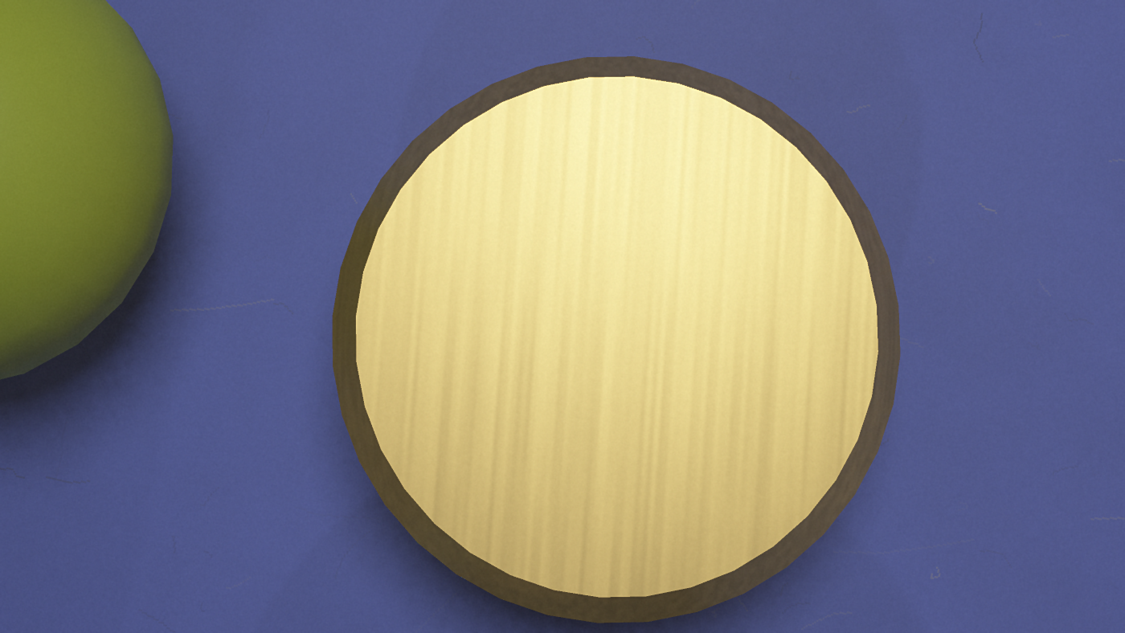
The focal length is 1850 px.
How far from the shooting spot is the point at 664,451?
27.1 cm

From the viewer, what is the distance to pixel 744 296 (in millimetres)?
273

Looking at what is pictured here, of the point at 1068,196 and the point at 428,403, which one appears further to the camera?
the point at 1068,196

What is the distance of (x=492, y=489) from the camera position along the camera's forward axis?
0.271 m

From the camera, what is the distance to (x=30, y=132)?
251 millimetres

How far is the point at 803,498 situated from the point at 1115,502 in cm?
6.6

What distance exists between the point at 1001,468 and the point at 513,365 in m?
0.088

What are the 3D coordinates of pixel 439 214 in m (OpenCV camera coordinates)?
(-0.018, -0.015, 0.274)

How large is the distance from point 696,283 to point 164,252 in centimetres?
9.3

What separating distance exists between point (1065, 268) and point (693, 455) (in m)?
0.080

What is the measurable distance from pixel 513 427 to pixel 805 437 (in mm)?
43

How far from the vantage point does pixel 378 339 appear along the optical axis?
272 millimetres

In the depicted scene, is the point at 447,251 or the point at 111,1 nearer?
the point at 447,251

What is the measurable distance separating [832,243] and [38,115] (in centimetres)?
11.4

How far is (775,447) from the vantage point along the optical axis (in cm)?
27.1

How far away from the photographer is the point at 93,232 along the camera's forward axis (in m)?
0.261

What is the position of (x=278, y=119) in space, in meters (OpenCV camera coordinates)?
(-0.048, -0.033, 0.311)

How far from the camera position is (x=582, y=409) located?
0.272 meters

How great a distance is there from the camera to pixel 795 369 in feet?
0.892

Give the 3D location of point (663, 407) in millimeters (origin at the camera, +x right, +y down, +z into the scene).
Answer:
(15, 13, 272)
